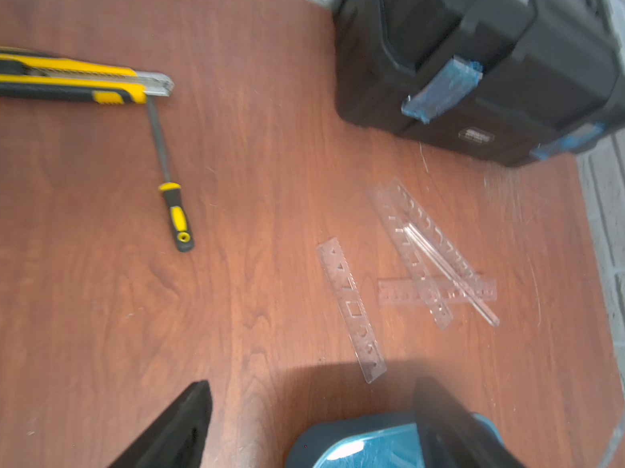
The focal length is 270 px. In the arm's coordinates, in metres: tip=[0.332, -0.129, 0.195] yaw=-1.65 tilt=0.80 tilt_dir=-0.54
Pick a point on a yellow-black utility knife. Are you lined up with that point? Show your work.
Yellow-black utility knife: at (49, 76)
Spot straight below the gripper: (236, 330)
Offset right in the image: about -0.170 m
Offset up in the image: about 0.203 m
Image right, in the arm's axes = (cos(yaw), sin(yaw)) = (cos(-1.65), sin(-1.65)) = (-0.079, -0.997)
Image up, in the arm's axes = (-sin(yaw), cos(yaw)) = (0.997, -0.079)
Move = offset right * image right + offset up * image up = -0.170 * (-0.079, -0.997) + 0.203 * (0.997, -0.079) = (0.216, 0.153) m
New position = tip + move = (0.332, -0.129) + (0.216, 0.153) = (0.548, 0.024) m
Length of the move = sqrt(0.216^2 + 0.153^2) = 0.265 m
Lined up (within 0.02 m)? 0.265 >= 0.02, so no
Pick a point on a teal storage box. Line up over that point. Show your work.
Teal storage box: at (352, 441)
Spot straight below the gripper: (236, 330)
Offset right in the image: about 0.094 m
Offset up in the image: about -0.085 m
Image right, in the arm's axes = (cos(yaw), sin(yaw)) = (cos(-1.65), sin(-1.65)) = (-0.079, -0.997)
Image up, in the arm's axes = (-sin(yaw), cos(yaw)) = (0.997, -0.079)
Move = offset right * image right + offset up * image up = 0.094 * (-0.079, -0.997) + (-0.085) * (0.997, -0.079) = (-0.092, -0.087) m
New position = tip + move = (0.332, -0.129) + (-0.092, -0.087) = (0.240, -0.216) m
Length of the move = sqrt((-0.092)^2 + (-0.087)^2) = 0.127 m
Lined up to begin with (within 0.02 m)? 0.127 >= 0.02, so no
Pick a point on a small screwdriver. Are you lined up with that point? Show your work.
Small screwdriver: at (178, 213)
Spot straight below the gripper: (236, 330)
Offset right in the image: about -0.061 m
Offset up in the image: about 0.100 m
Image right, in the arm's axes = (cos(yaw), sin(yaw)) = (cos(-1.65), sin(-1.65)) = (-0.079, -0.997)
Image up, in the arm's axes = (-sin(yaw), cos(yaw)) = (0.997, -0.079)
Move = offset right * image right + offset up * image up = -0.061 * (-0.079, -0.997) + 0.100 * (0.997, -0.079) = (0.105, 0.053) m
New position = tip + move = (0.332, -0.129) + (0.105, 0.053) = (0.437, -0.076) m
Length of the move = sqrt(0.105^2 + 0.053^2) = 0.118 m
Lined up (within 0.02 m)? 0.118 >= 0.02, so no
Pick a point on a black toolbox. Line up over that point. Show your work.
Black toolbox: at (477, 72)
Spot straight below the gripper: (236, 330)
Offset right in the image: about 0.206 m
Offset up in the image: about 0.241 m
Image right, in the arm's axes = (cos(yaw), sin(yaw)) = (cos(-1.65), sin(-1.65)) = (-0.079, -0.997)
Image up, in the arm's axes = (-sin(yaw), cos(yaw)) = (0.997, -0.079)
Move = offset right * image right + offset up * image up = 0.206 * (-0.079, -0.997) + 0.241 * (0.997, -0.079) = (0.224, -0.224) m
New position = tip + move = (0.332, -0.129) + (0.224, -0.224) = (0.556, -0.353) m
Length of the move = sqrt(0.224^2 + (-0.224)^2) = 0.317 m
Lined up to begin with (within 0.02 m)? 0.317 >= 0.02, so no
